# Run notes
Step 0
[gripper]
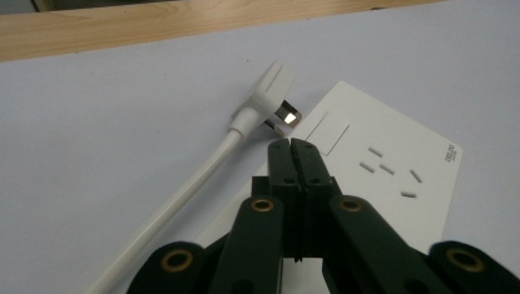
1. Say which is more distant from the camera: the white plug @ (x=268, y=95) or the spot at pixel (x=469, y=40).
The spot at pixel (x=469, y=40).
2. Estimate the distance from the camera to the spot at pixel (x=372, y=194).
~12.9 centimetres.
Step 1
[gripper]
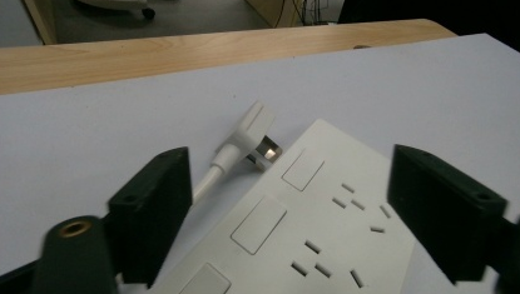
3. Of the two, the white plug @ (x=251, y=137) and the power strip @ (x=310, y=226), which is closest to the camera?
The power strip.
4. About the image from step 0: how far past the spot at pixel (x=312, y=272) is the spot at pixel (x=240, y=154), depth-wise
~7.5 centimetres.
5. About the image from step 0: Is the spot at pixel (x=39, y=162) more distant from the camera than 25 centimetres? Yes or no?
No.
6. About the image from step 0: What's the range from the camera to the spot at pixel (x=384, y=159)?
~14.2 centimetres.
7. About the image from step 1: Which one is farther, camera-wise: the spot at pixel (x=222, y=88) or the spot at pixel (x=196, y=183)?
The spot at pixel (x=222, y=88).
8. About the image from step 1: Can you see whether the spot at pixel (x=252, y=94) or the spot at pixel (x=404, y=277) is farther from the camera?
The spot at pixel (x=252, y=94).
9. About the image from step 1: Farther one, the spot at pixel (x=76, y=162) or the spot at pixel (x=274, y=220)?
The spot at pixel (x=76, y=162).
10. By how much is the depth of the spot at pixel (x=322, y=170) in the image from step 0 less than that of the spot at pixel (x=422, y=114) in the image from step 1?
17.5 centimetres.
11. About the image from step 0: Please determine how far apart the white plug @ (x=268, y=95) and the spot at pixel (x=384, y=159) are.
~7.0 centimetres.
